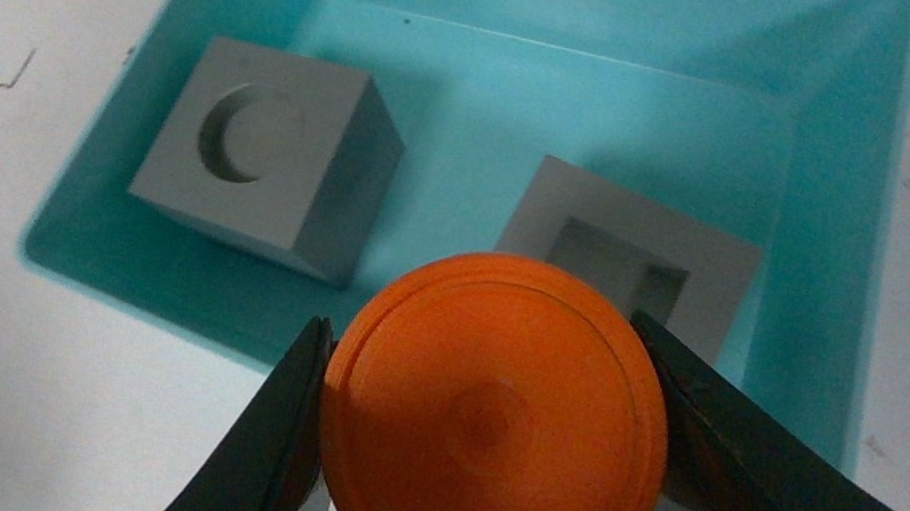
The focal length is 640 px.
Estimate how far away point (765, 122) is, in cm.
33.4
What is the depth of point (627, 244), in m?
0.246
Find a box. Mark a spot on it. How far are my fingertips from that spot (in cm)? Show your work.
Where the fingertips would meet: pixel (448, 328), depth ≈ 10.0 cm
Box: pixel (63, 234), depth ≈ 28.5 cm
Forward = object depth - fingertip depth = 28.5 - 10.0 = 18.5 cm
Right of the fingertips ≈ -15.8 cm
Down from the fingertips ≈ 0.0 cm
Straight-line distance = √(forward² + right² + down²) = √(18.5² + (-15.8)² + 0.0²) = 24.3 cm
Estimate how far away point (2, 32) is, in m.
0.467
